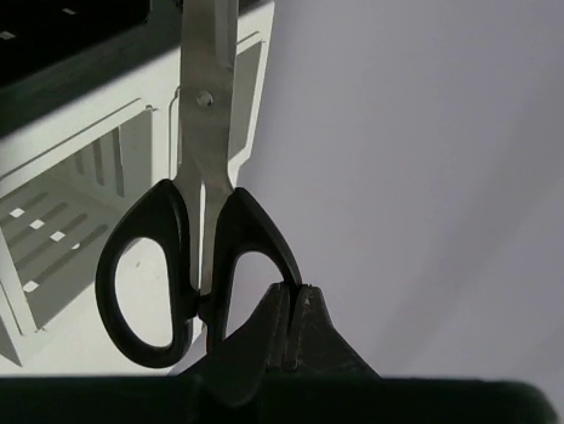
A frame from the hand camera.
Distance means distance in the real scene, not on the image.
Next, the distance between pixel [540, 186] and pixel [318, 173].
29.2 cm
Find the depth of pixel [343, 21].
55.2 cm
How far is pixel [542, 222] away from pixel [448, 39]?
24.8 cm
Is the camera more than 100 cm away from pixel [448, 39]?
Nope
